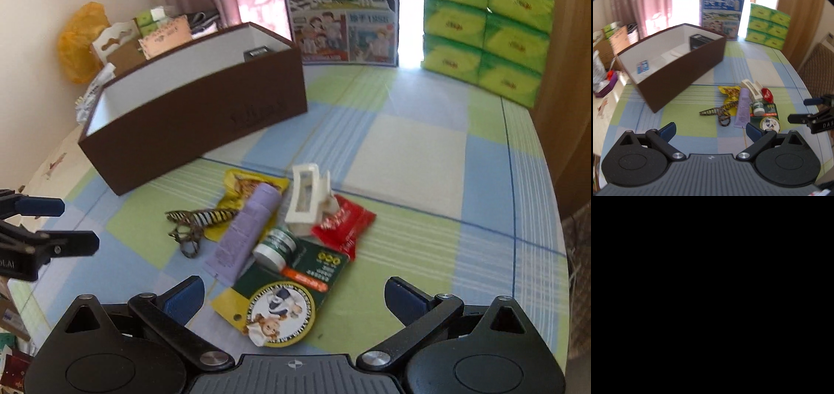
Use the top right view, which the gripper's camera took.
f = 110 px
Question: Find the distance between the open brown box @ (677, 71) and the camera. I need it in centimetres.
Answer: 27.4 centimetres

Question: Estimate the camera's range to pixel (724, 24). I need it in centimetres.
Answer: 50.3 centimetres

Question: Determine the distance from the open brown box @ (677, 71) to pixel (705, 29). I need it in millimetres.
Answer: 258 millimetres

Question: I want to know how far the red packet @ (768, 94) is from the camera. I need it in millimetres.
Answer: 321 millimetres

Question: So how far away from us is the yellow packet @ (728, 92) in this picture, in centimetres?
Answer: 32.7 centimetres

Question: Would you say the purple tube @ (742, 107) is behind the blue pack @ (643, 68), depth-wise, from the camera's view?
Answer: No

